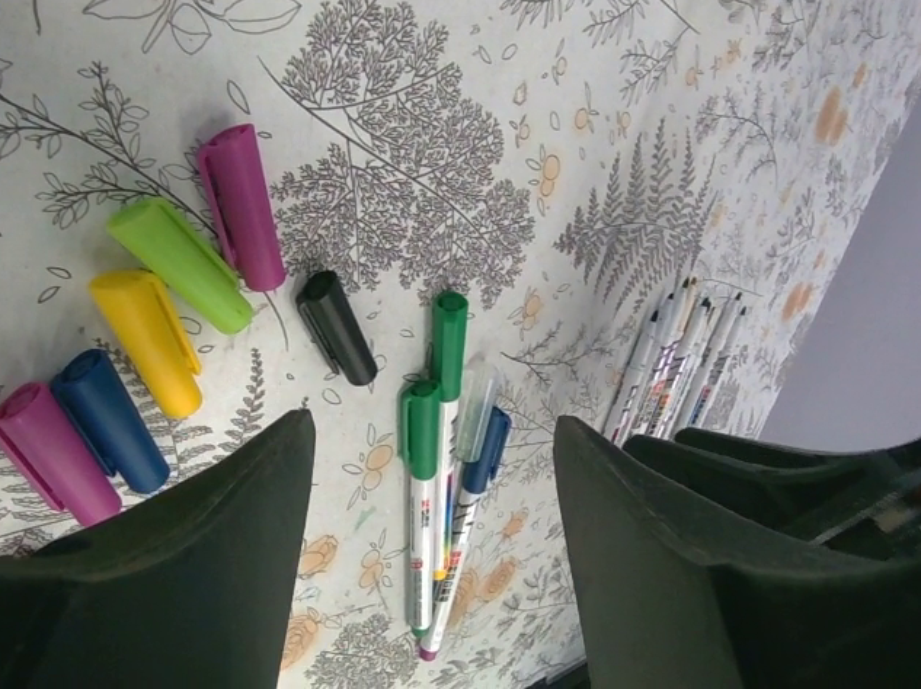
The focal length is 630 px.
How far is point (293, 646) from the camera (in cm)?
24.5
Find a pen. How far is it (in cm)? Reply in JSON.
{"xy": [419, 399], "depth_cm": 23.0}
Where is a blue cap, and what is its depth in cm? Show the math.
Position in the image: (480, 471)
Opposite edges: (471, 491), (506, 414)
Size in pixels = √((506 - 471)² + (491 - 414)²) = 85 px
Physical size ≈ 3.9 cm
Distance = focal length × physical size / size in pixels = 630 × 3.9 / 85 = 28.9 cm
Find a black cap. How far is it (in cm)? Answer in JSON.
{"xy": [322, 300], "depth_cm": 17.9}
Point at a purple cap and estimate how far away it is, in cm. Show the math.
Position in the image: (227, 159)
Opposite edges: (223, 131), (256, 289)
Size in pixels = √((256 - 223)² + (289 - 131)²) = 161 px
Physical size ≈ 4.0 cm
Distance = focal length × physical size / size in pixels = 630 × 4.0 / 161 = 15.7 cm
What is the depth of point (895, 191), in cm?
66.8
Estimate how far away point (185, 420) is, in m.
0.17
